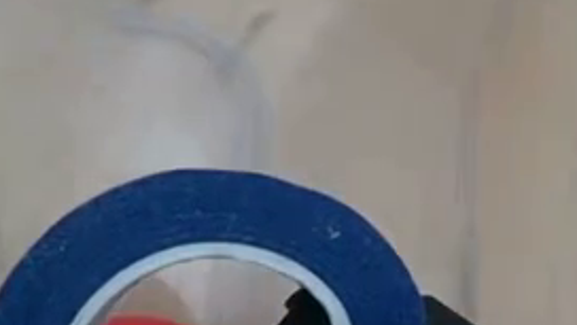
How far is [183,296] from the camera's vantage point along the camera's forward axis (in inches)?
6.81

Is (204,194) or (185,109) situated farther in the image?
(185,109)

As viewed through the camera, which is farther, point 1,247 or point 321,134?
point 321,134

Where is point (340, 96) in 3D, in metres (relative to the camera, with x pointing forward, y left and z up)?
(0.203, -0.015, 0.019)

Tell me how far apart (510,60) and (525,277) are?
0.235ft

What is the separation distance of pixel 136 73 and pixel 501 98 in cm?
11.6

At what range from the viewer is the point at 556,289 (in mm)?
212

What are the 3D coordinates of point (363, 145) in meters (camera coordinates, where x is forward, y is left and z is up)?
(0.201, -0.022, 0.005)

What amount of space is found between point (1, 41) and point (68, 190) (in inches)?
1.61

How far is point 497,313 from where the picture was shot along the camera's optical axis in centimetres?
20.2

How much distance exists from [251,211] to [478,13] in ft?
0.53

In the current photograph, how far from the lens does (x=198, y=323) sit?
0.564 feet

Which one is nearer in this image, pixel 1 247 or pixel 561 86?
pixel 1 247

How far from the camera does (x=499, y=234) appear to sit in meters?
0.21

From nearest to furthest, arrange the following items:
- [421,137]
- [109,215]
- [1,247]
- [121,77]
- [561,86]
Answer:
[109,215], [1,247], [121,77], [421,137], [561,86]

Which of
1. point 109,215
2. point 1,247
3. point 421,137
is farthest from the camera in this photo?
point 421,137

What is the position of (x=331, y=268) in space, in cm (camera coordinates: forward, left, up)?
(9.0, -0.6, -1.4)

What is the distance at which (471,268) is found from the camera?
0.667 feet

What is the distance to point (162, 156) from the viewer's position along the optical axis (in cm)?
18.1

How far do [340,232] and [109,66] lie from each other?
111 mm

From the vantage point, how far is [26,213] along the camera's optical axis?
166 mm

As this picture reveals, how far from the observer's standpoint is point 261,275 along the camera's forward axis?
7.13 inches

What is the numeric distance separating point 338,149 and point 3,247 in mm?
92
